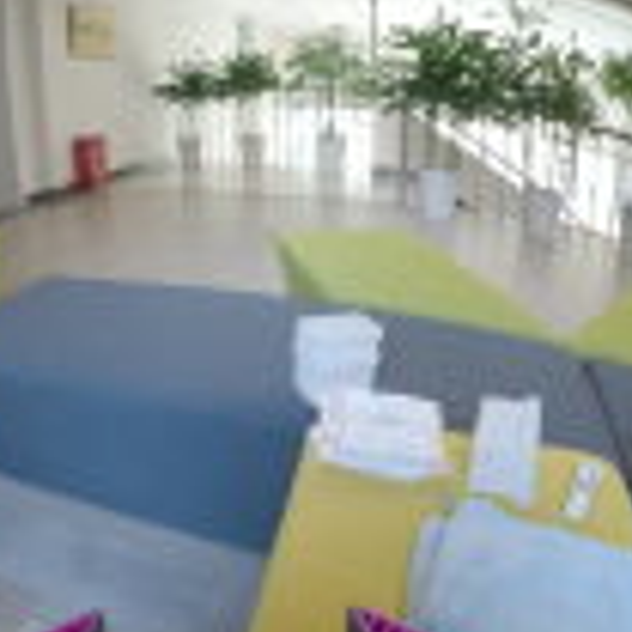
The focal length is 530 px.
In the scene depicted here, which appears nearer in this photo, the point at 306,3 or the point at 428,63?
the point at 428,63

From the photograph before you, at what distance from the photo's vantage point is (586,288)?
9.604 ft

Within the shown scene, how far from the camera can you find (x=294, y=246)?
1566 mm

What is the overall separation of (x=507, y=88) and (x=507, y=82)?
5.0 cm

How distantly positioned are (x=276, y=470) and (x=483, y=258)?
2733 mm

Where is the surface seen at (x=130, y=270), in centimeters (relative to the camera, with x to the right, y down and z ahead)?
(-94.6, -25.8, 264.7)

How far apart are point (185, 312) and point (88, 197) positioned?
4.244 m

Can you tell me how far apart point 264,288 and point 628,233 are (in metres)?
3.438

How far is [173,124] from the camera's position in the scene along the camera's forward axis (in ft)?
21.594

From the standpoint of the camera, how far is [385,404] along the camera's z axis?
0.616 metres

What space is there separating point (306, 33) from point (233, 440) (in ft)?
22.277

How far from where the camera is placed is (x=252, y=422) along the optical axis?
0.755 m

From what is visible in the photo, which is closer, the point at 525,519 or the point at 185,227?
the point at 525,519

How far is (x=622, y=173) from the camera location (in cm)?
411.8

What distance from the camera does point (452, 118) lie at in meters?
3.883

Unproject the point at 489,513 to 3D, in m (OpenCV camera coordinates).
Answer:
(0.170, 0.176, 0.459)

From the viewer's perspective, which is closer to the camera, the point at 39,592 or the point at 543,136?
the point at 39,592

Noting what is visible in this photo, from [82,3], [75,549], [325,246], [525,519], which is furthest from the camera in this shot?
[82,3]

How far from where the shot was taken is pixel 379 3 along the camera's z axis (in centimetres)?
596.3

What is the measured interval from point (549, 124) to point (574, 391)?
395.4cm

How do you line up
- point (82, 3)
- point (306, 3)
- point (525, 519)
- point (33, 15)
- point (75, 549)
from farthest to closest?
point (306, 3) > point (82, 3) > point (33, 15) > point (75, 549) > point (525, 519)

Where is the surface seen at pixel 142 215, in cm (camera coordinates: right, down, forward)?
(-128.2, -80.1, 387.9)

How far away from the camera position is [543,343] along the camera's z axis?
105.2 cm
